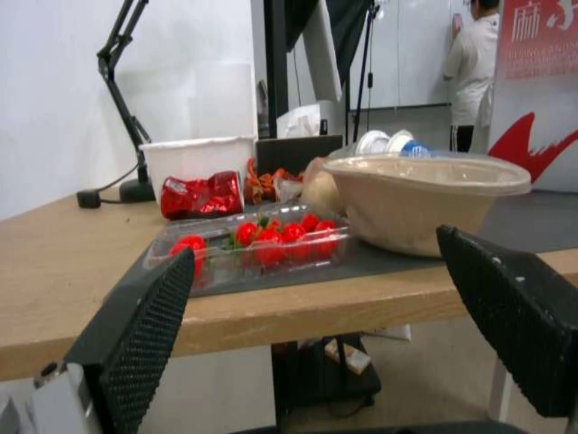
### I need to know which is nearer the camera, the spot at pixel [195, 208] or the beige lidded bowl at [421, 194].
The beige lidded bowl at [421, 194].

### I need to know which is nearer the camera, the spot at pixel [331, 395] or the spot at pixel [399, 312].
The spot at pixel [399, 312].

### I need to know which is nearer the camera, the spot at pixel [20, 330] or the spot at pixel [91, 351].
The spot at pixel [91, 351].

### I need to know which is nearer the camera, the spot at pixel [242, 198] or the spot at pixel [543, 349].
The spot at pixel [543, 349].

### Please give distance of the beige lidded bowl at [421, 194] from the spot at pixel [20, 330]. (in cm)
~32.9cm.

### What is the direct line distance between the spot at pixel [91, 351] and the spot at pixel [543, 349], in cm?
~10.7cm.

